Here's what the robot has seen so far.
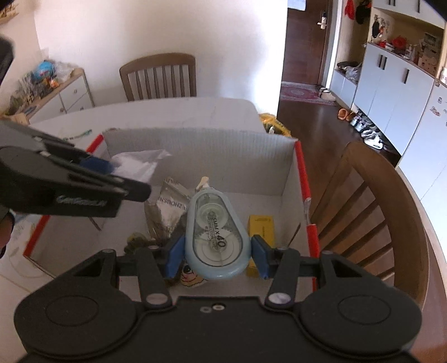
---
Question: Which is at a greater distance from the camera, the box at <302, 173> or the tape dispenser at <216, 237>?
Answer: the box

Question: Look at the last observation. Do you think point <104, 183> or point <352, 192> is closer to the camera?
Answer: point <104, 183>

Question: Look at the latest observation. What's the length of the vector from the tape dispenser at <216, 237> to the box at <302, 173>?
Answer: around 4.6 inches

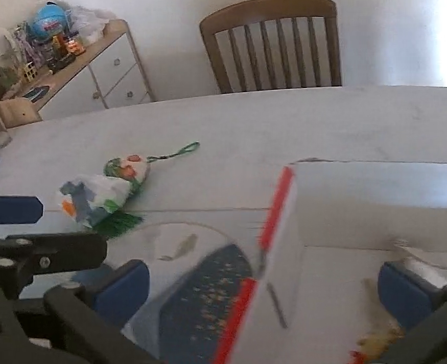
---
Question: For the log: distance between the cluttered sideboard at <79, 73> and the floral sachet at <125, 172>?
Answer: around 28.7 inches

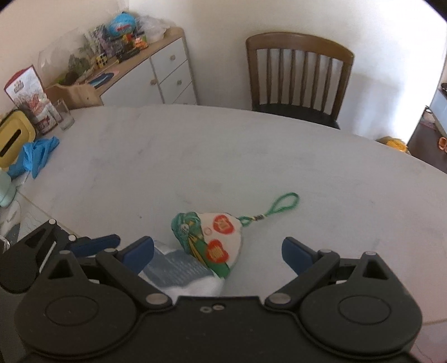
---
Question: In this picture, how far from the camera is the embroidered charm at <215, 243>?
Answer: around 7.5 inches

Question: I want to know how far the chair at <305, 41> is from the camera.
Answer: around 24.6 inches

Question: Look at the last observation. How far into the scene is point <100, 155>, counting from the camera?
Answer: around 13.8 inches

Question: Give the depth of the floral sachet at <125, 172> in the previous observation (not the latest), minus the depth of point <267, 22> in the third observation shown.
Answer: -5.1 inches

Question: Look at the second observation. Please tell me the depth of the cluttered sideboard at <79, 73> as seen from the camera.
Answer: around 43.3 inches

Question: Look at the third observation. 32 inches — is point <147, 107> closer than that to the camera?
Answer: yes

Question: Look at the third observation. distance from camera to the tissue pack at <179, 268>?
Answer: around 6.6 inches

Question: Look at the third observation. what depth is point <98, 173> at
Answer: around 12.7 inches

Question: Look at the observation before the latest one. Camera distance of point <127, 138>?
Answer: around 27.0 inches

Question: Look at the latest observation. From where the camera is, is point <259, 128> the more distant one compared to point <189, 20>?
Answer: no

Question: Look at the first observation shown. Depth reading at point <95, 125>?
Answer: around 19.7 inches

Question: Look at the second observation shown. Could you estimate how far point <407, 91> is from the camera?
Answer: around 22.3 inches

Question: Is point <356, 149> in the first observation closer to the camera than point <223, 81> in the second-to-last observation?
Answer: yes

